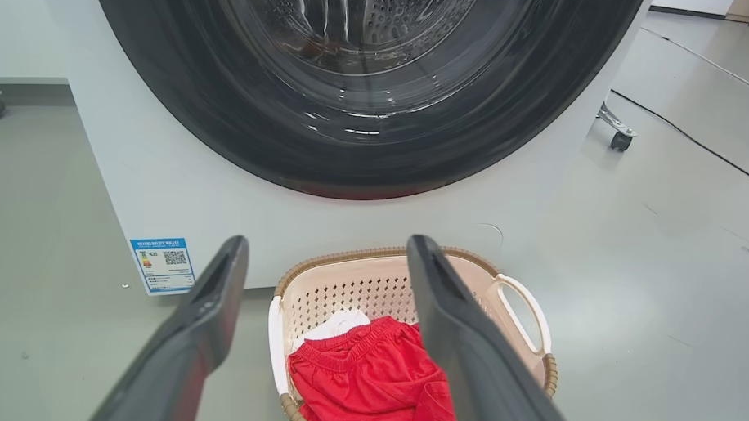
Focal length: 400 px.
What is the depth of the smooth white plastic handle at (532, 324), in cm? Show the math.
Real span ≈ 10.2 cm
Opposite edges: (503, 274), (549, 352)
Span in pixels = sqrt((549 - 503)^2 + (352 - 274)^2) = 91 px
Depth = focal length * real span / span in pixels = 400 * 10.2 / 91 = 44.8 cm
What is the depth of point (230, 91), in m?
0.40
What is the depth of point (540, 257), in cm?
80.5
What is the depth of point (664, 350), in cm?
66.2
